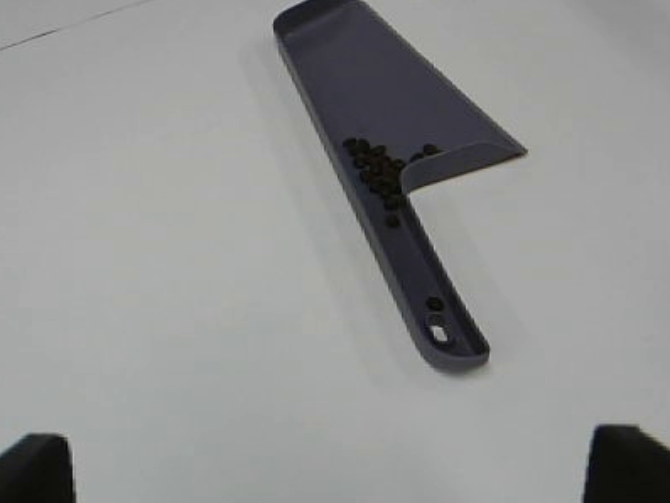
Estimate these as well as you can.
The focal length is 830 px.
What is the distance between the camera and the spot at (86, 221) (cm)? Answer in JSON.

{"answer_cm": 54.0}

Compare the depth of the spot at (233, 488) and the spot at (340, 284); which is closer to the camera? Answer in JSON.

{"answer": "spot at (233, 488)"}

What's the spatial distance between the spot at (340, 284) and the spot at (86, 221) (cm)? Answer in JSON.

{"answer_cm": 17.9}

Please identify which of the spot at (399, 326) and the spot at (502, 493) is nearest the camera. Answer in JSON.

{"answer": "spot at (502, 493)"}

What distance is there between the spot at (596, 389) and the spot at (502, 493) (cm)? Answer in JSON.

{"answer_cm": 7.5}

At what distance from the camera does the spot at (596, 389) appear (cm)? Answer in JSON.

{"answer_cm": 41.5}

How far is the spot at (416, 459) from where the picture was taken (cm)? Answer in JSON.

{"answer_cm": 40.0}

